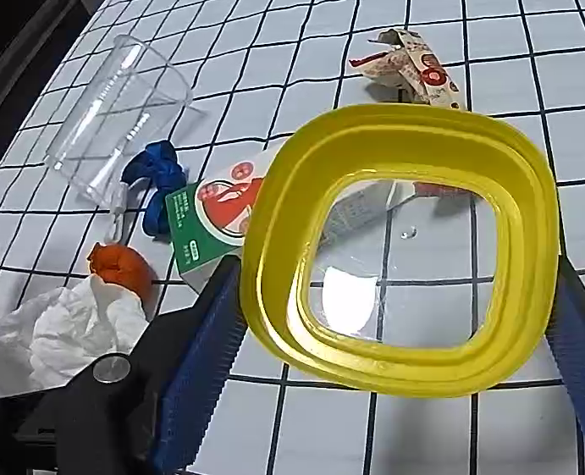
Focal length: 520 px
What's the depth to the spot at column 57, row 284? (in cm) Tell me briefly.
The spot at column 57, row 284 sits 30.1 cm from the camera.
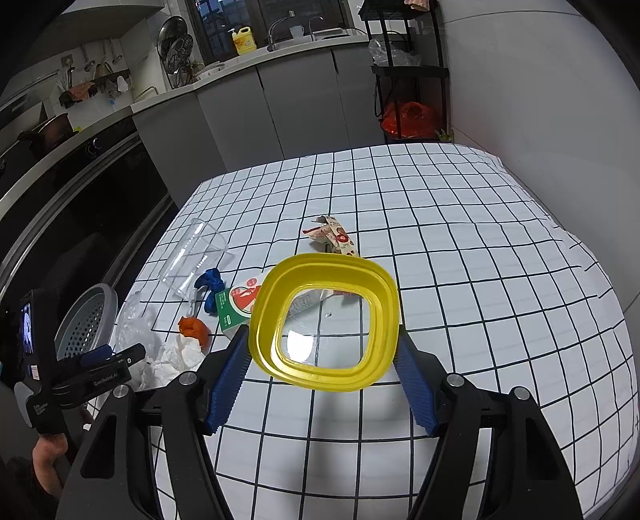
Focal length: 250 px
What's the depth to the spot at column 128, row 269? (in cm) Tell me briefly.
The spot at column 128, row 269 sits 60.9 cm from the camera.
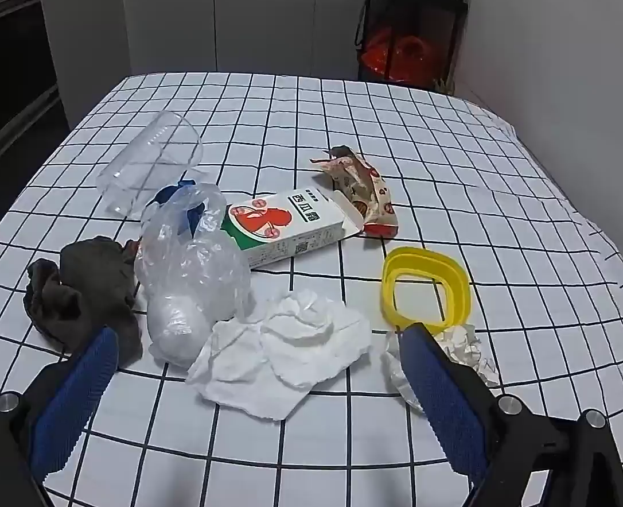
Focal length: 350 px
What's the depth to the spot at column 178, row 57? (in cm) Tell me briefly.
The spot at column 178, row 57 sits 111.5 cm from the camera.
